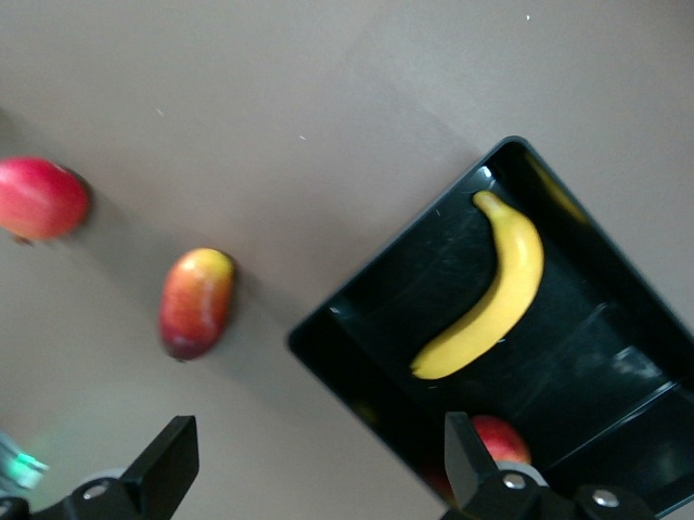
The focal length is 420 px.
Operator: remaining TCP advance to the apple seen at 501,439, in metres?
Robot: Approx. 0.227 m
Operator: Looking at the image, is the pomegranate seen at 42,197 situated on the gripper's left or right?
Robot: Left
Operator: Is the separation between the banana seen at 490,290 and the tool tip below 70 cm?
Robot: Yes
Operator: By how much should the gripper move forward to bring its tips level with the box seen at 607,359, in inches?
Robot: Approx. 9.9 in
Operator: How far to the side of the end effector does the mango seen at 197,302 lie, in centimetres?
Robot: Left 13.8 cm
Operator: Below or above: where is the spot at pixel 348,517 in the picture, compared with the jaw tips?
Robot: Below
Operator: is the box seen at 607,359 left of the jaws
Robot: No
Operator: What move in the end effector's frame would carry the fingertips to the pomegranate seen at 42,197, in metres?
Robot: Left 0.277 m, up 0.105 m, forward 0.234 m
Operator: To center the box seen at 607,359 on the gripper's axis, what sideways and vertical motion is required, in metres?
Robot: Right 0.268 m, down 0.055 m
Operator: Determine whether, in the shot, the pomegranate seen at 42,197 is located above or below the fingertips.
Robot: Above
